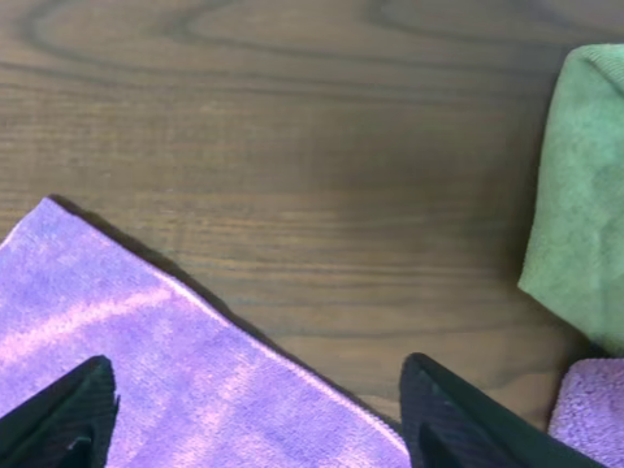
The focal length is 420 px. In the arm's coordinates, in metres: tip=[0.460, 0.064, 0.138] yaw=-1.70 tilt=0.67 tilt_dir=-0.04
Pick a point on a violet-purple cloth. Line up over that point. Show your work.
Violet-purple cloth: at (61, 300)
Where the gripper would land: (271, 357)
Offset right in the picture ≈ -0.122 m
Offset up in the picture ≈ 0.031 m
Picture right, in the arm's axes = (cos(yaw), sin(yaw)) = (cos(-1.70), sin(-1.70)) = (-0.129, -0.992)
Picture up, in the arm's axes = (-sin(yaw), cos(yaw)) = (0.992, -0.129)
Move = offset right × picture right + offset up × picture up = -0.122 × (-0.129, -0.992) + 0.031 × (0.992, -0.129) = (0.046, 0.117) m
Target = tip + move = (0.460, 0.064) + (0.046, 0.117) = (0.506, 0.181) m
Length of the move = √(0.046² + 0.117²) = 0.126 m
Lined up already (within 0.02 m)? 0.126 ≥ 0.02, so no
